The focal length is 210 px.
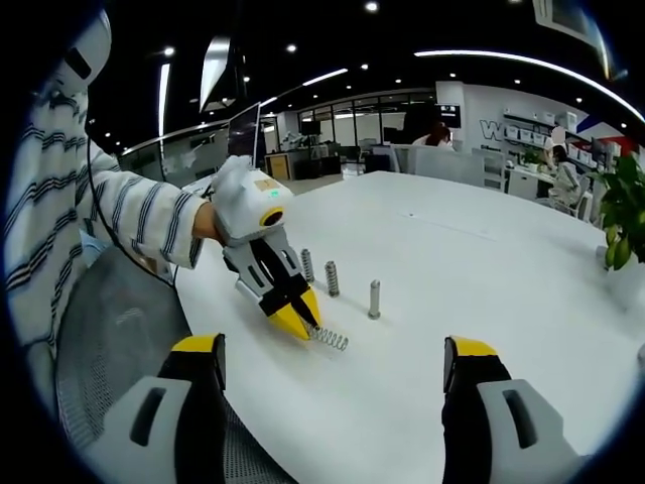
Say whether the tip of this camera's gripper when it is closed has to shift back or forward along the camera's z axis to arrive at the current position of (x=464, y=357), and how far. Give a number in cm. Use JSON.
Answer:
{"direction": "back", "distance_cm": 5.2}

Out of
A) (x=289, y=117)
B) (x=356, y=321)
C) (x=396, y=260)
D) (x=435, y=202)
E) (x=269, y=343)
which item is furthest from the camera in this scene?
(x=289, y=117)

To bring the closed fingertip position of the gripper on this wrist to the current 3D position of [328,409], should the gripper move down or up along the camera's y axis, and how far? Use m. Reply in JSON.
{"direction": "down", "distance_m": 0.102}

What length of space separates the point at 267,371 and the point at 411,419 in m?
0.168

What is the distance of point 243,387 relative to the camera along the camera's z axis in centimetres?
19.1

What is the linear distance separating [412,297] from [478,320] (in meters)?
0.109

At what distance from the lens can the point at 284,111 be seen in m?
5.367

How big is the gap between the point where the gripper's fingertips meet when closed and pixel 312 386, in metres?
0.115

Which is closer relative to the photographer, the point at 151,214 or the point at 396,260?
the point at 151,214

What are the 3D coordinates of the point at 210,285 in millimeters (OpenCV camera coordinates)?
(-238, 77, 369)

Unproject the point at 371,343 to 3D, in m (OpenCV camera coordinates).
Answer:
(0.049, 0.119, 0.240)

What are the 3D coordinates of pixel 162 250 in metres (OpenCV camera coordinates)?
(-0.221, 0.005, 0.217)

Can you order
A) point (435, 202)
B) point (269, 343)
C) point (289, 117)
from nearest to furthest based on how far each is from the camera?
point (269, 343)
point (435, 202)
point (289, 117)

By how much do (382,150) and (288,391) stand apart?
4.980 m

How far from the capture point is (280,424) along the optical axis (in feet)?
0.506

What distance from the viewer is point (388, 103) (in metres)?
4.802

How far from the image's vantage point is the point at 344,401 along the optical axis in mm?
176

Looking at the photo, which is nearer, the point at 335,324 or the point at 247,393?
the point at 247,393

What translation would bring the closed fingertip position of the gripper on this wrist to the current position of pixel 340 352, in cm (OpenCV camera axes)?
(0.7, 6.4, 10.7)

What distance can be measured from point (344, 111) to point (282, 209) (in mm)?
6387

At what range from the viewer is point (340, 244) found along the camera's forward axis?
0.467m

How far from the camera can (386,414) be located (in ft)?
0.512

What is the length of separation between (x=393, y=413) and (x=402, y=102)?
6373 millimetres

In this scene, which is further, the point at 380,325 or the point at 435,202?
the point at 435,202

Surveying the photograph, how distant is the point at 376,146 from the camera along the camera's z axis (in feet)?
14.867

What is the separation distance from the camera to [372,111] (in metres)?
5.041

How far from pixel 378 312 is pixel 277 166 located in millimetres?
5221
